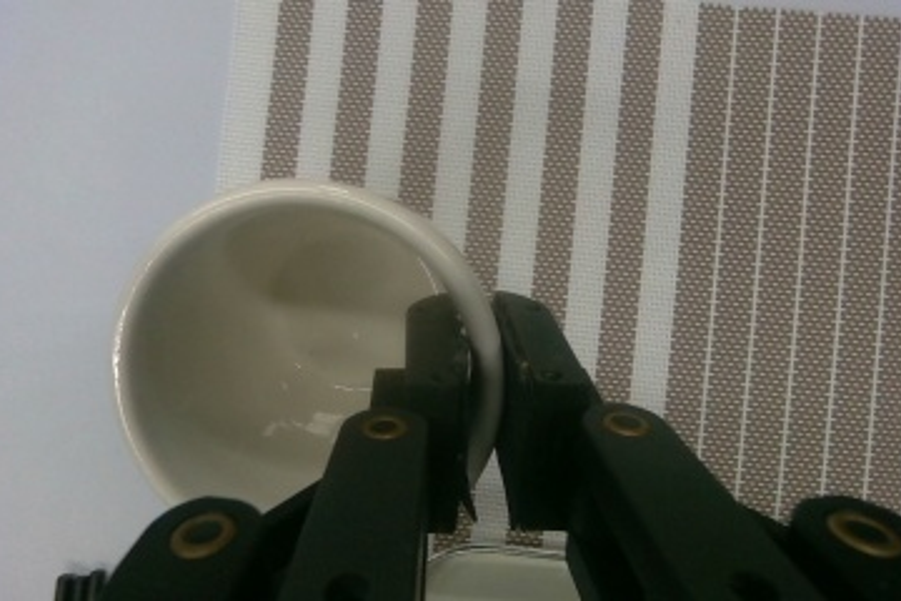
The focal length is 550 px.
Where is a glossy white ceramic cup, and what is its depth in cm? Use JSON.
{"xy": [281, 281], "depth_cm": 14.6}
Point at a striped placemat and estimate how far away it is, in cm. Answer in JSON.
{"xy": [674, 159], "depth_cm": 17.3}
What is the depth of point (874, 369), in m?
0.169
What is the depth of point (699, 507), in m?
0.056
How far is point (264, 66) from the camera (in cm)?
17.6
